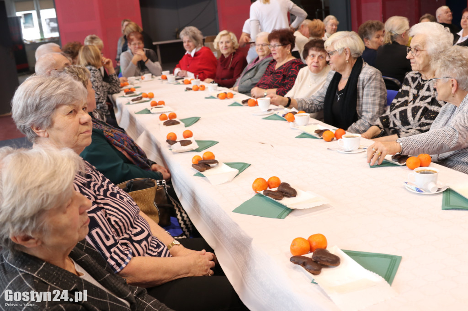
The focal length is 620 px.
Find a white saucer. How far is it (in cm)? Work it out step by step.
Pixel: (438, 191)
Edges: (406, 189), (448, 187)
Size in pixels = sqrt((448 - 406)**2 + (189 - 187)**2) = 42 px
Real size ~ 14.2 cm
Distance = focal length * real size / size in pixels = 620 * 14.2 / 42 = 209.6 cm
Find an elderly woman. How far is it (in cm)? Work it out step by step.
Pixel: (114, 145)
Edges: (64, 69), (136, 177)
Size in pixels = sqrt((136 - 64)**2 + (177 - 69)**2) = 130 px
Real size ~ 59.7 cm
Distance = focal length * real size / size in pixels = 620 * 59.7 / 130 = 284.7 cm
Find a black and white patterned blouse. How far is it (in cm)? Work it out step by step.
Pixel: (116, 221)
Edges: (84, 161), (139, 255)
Size in pixels = sqrt((139 - 84)**2 + (255 - 161)**2) = 109 px
Real size ~ 38.6 cm
Distance = focal length * real size / size in pixels = 620 * 38.6 / 109 = 219.6 cm
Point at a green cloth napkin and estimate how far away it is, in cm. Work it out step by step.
Pixel: (377, 263)
Edges: (342, 250), (396, 270)
Size in pixels = sqrt((396 - 342)**2 + (270 - 250)**2) = 58 px
Real size ~ 17.1 cm
Distance = focal length * real size / size in pixels = 620 * 17.1 / 58 = 182.8 cm
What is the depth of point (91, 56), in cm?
439.8
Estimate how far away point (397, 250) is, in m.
1.84
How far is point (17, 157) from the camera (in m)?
1.66
